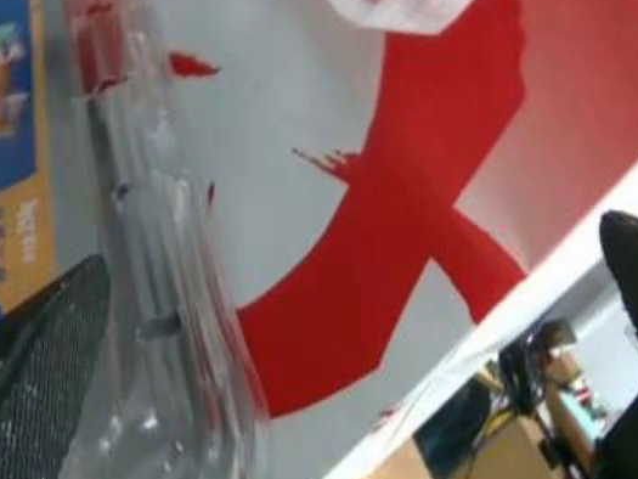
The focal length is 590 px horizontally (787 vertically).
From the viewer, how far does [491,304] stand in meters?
0.273

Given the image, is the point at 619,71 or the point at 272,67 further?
the point at 272,67

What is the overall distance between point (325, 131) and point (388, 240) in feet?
0.170

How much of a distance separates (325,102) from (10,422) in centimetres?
23.1

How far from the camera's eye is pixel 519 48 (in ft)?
0.877

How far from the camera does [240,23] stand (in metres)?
0.319

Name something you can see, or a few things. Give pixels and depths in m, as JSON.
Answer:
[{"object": "bag", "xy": [449, 63], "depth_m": 0.276}]

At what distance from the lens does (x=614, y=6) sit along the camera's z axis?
0.842 feet

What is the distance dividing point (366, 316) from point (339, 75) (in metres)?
0.090

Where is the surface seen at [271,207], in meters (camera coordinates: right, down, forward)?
(-0.026, -0.013, 0.308)

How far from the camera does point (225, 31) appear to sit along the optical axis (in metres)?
0.323

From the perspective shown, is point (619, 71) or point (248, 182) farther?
point (248, 182)

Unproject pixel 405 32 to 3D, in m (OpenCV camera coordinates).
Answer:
(0.040, -0.074, 0.280)

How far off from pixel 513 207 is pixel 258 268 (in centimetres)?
12.9

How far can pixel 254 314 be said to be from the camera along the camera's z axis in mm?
310

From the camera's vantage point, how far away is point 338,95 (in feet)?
0.964

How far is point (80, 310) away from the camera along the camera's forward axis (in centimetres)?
10.6
